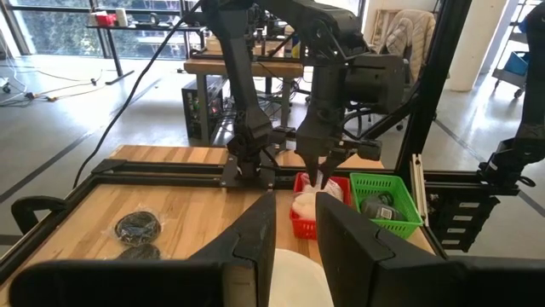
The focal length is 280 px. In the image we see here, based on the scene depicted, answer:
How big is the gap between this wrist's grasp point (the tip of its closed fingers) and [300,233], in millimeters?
426

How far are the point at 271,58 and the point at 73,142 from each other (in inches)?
79.40

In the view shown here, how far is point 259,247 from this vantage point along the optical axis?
6.2cm

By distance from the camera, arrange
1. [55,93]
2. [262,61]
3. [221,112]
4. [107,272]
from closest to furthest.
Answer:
1. [107,272]
2. [262,61]
3. [221,112]
4. [55,93]

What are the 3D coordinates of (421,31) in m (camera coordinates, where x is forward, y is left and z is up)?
(2.327, -1.257, 1.064)

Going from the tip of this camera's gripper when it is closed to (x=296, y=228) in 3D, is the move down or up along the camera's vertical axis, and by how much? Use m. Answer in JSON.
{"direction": "down", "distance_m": 0.115}

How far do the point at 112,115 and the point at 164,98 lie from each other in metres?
0.67

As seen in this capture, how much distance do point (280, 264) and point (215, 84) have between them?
2.39 m

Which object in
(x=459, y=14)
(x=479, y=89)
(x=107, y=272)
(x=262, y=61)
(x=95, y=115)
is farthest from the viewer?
(x=479, y=89)

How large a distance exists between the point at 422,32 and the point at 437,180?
2146 millimetres

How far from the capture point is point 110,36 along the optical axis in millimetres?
3997

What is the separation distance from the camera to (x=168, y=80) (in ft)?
13.63

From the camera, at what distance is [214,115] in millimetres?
2482

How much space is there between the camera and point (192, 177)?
667 mm

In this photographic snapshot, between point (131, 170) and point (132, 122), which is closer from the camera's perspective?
point (131, 170)

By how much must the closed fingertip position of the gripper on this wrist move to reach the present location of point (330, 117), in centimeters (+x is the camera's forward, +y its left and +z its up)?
(29.7, -7.3, 7.6)

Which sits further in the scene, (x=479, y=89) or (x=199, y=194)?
(x=479, y=89)

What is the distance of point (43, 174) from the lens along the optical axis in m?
2.12

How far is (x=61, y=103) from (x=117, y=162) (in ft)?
11.46

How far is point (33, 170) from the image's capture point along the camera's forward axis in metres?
2.16

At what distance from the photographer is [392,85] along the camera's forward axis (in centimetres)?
35.4

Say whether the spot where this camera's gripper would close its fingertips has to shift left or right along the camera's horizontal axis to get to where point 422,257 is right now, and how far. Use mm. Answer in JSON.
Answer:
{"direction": "right", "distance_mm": 21}

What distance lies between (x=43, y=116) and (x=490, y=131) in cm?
477.5

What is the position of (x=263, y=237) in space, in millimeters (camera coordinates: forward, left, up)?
(68, 3, -20)

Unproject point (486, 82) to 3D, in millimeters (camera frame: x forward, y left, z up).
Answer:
(4276, -3328, 1158)

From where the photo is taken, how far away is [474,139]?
104.08 inches
